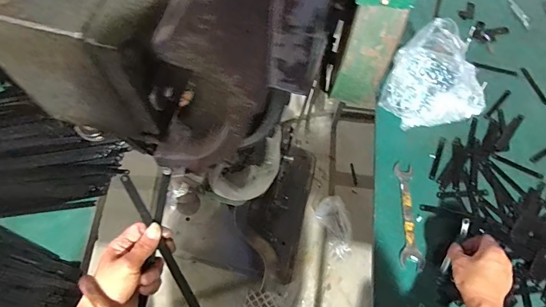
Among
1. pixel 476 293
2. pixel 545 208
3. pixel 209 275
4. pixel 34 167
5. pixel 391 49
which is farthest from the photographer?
pixel 209 275

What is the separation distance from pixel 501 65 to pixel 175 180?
79.6 cm

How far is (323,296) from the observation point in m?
1.42

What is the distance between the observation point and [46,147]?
80.3 cm

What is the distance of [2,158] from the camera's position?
0.80 m

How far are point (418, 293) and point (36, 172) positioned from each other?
80.7cm

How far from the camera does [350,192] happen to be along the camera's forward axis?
1.65 metres

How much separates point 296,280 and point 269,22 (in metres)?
1.44

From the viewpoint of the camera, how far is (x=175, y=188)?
53.2cm

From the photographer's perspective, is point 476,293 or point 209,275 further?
point 209,275

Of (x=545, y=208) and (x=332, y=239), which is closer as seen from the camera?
(x=545, y=208)

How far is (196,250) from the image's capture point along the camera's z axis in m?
1.40

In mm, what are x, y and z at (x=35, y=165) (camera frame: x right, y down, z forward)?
(-518, 26, 800)

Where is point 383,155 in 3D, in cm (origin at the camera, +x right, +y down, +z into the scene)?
(22.3, 0.4, 73.4)

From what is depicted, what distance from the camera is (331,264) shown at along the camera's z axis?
1.46 m

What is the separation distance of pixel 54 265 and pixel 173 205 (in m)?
0.41

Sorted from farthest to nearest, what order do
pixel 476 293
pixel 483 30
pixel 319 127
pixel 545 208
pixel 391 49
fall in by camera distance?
pixel 319 127
pixel 483 30
pixel 545 208
pixel 391 49
pixel 476 293

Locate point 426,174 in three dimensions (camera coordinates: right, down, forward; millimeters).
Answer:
(305, 42, 726)

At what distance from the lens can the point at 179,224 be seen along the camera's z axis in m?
1.40

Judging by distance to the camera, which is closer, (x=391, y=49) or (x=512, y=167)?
(x=391, y=49)

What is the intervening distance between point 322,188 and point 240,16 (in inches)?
60.19

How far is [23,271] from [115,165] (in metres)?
0.27

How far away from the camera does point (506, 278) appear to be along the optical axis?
504 mm
